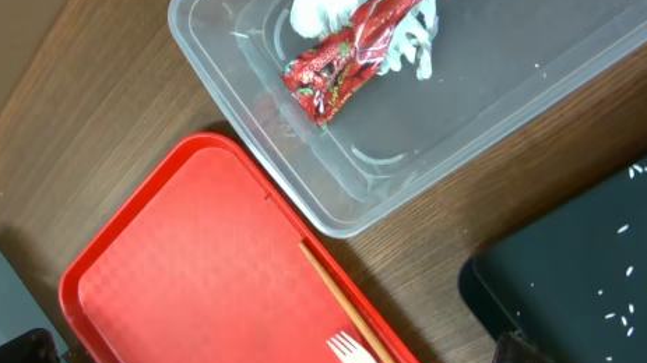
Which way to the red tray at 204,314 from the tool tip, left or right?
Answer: left
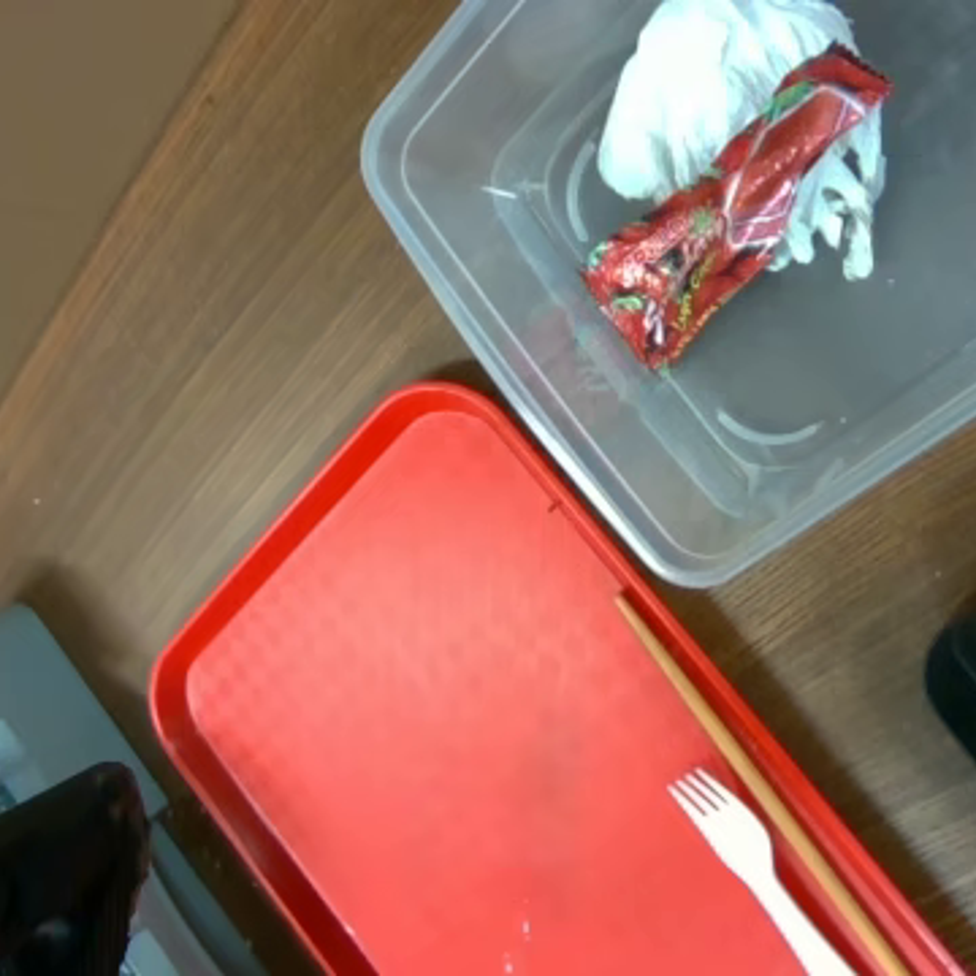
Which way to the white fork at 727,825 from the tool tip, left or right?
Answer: right
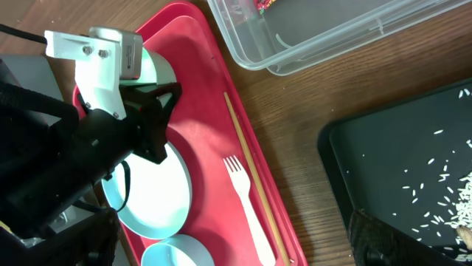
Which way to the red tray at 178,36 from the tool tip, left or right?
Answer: left
